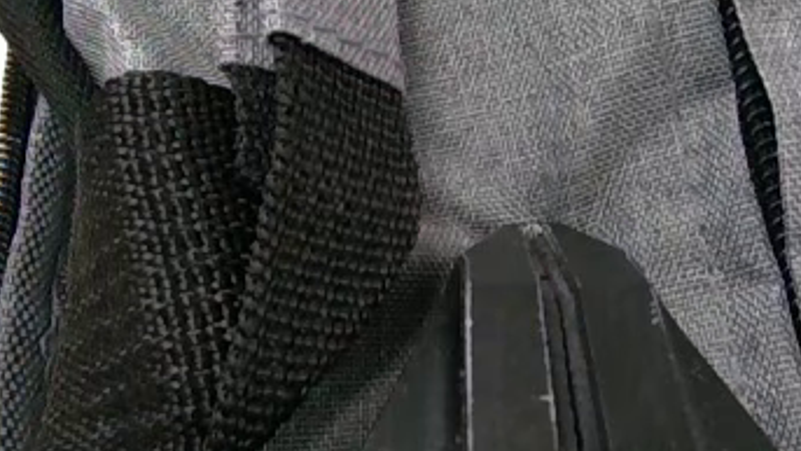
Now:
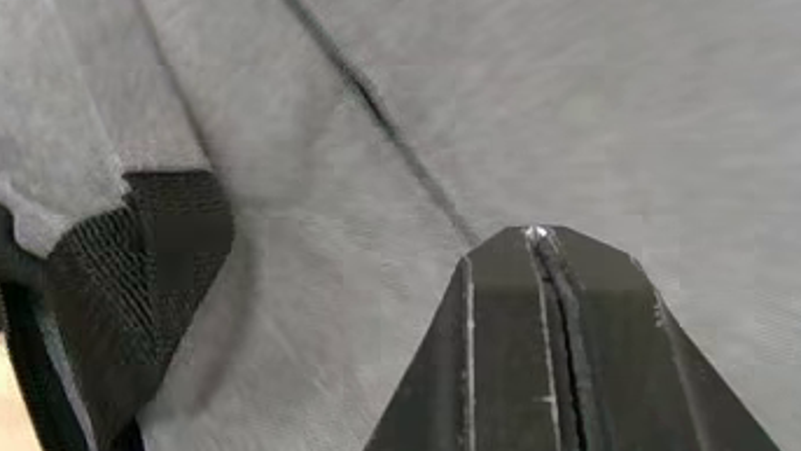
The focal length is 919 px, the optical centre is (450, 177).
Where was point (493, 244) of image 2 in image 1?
on the gripper
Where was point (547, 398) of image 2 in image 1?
on the gripper
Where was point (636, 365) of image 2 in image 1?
on the gripper
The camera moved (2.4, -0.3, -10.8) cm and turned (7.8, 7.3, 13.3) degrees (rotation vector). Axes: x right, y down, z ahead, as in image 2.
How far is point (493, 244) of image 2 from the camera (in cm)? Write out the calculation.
Match in image 1: it moves with the camera, so can't triangulate
Estimated depth ≈ 7.9 cm
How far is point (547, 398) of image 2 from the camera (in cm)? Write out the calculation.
Match in image 1: it moves with the camera, so can't triangulate
Estimated depth ≈ 6.1 cm
